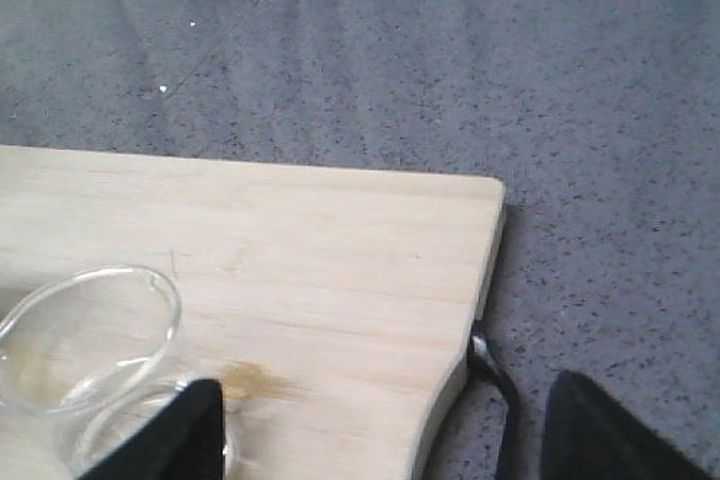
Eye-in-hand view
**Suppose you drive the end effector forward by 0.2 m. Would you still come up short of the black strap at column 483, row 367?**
No.

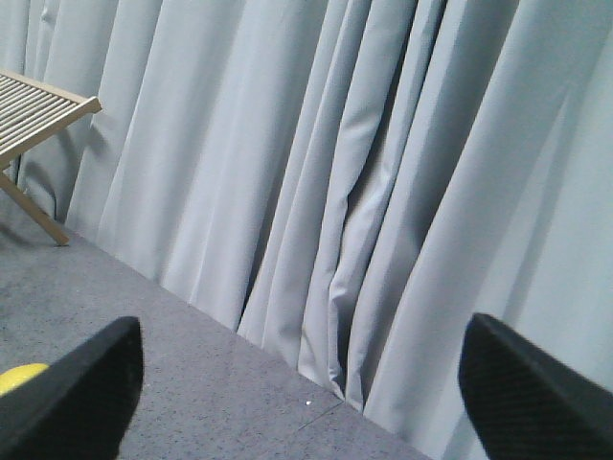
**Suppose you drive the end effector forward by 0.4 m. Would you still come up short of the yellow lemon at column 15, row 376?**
No.

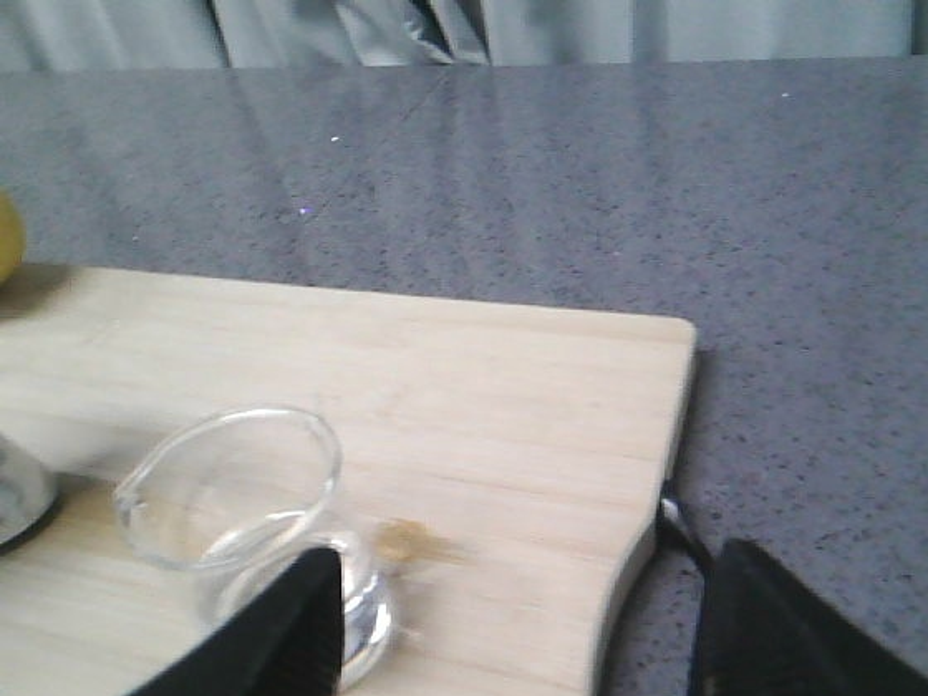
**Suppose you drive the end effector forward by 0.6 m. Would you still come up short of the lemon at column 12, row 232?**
No.

